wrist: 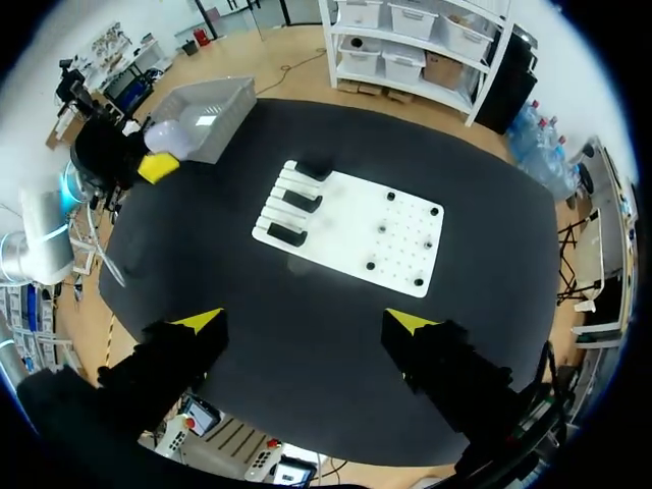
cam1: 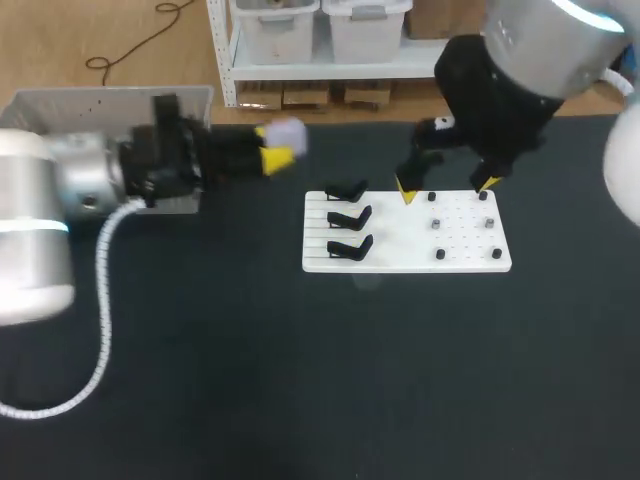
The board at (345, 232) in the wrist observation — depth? 33.1 cm
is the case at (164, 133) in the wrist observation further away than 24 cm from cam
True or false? false
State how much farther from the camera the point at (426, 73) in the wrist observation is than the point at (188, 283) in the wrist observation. 76.0 cm
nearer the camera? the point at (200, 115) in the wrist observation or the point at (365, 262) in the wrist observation the point at (365, 262) in the wrist observation
